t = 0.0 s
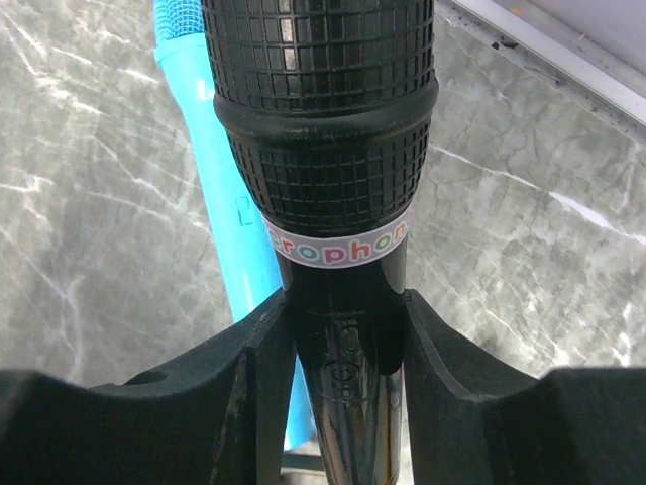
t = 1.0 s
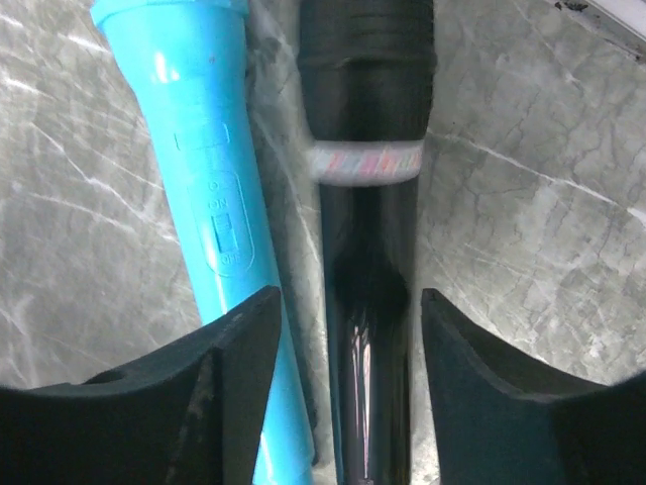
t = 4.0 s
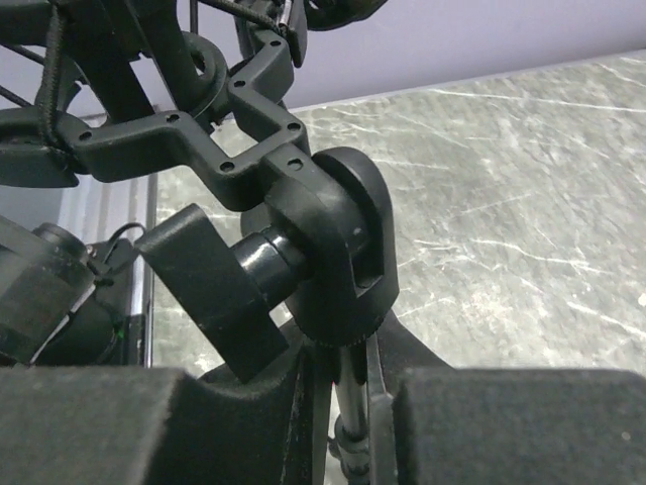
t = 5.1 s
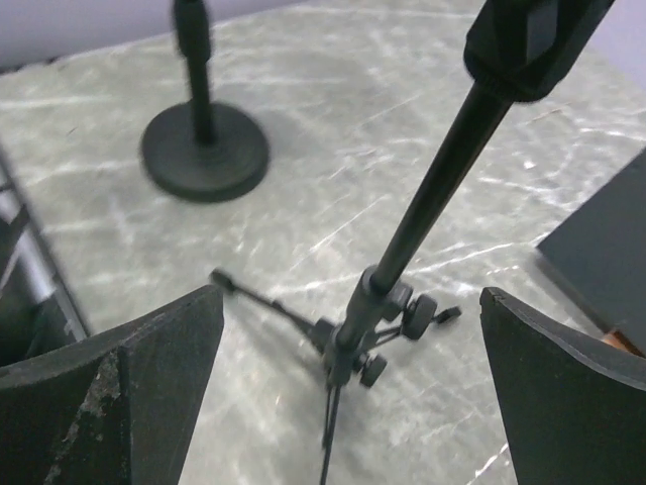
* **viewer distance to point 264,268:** 361 mm
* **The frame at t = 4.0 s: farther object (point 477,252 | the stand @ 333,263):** point 477,252
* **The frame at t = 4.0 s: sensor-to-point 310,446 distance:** 89 mm
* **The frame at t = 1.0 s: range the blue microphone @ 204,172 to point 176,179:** 11 mm
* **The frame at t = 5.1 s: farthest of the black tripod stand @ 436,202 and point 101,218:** point 101,218
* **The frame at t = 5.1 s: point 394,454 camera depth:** 303 mm
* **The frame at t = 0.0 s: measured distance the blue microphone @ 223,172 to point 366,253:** 132 mm
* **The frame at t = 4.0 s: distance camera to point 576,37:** 568 mm
